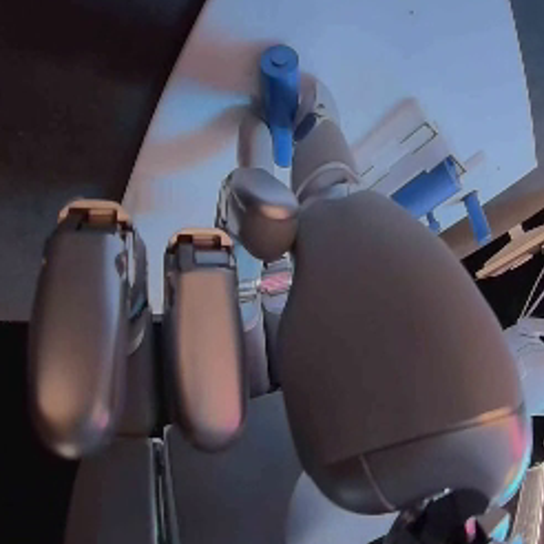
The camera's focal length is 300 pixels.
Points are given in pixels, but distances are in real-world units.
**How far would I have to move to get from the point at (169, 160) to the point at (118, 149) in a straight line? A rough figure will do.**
1 inch

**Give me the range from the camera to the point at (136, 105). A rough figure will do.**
The point at (136, 105) sits about 4 inches away.

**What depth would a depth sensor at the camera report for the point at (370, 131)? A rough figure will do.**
Around 6 inches.

